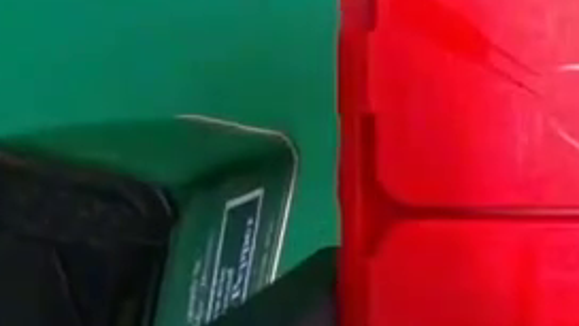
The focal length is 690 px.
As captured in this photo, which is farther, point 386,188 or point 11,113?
point 11,113

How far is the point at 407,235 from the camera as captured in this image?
87 mm

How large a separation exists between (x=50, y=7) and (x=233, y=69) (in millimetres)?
45

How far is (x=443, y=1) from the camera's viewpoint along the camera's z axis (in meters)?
0.081

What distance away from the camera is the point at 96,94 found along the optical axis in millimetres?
178

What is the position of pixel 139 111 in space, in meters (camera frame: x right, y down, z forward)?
(-0.034, -0.012, 0.177)

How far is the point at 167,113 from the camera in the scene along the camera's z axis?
0.576 ft

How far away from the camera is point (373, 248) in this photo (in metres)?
0.089

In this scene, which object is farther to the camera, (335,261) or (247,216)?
(247,216)

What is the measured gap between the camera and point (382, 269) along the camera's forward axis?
8.9 cm

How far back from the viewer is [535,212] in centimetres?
8.3

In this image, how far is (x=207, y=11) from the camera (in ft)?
0.561

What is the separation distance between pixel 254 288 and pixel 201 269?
40mm

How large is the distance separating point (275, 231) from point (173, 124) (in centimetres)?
3.2

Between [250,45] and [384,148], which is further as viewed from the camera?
[250,45]

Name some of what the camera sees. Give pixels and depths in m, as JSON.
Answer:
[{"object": "red box", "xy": [522, 145], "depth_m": 0.082}, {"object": "black box", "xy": [81, 273], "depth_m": 0.094}]

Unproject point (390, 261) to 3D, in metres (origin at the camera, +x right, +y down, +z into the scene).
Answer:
(0.013, 0.013, 0.088)
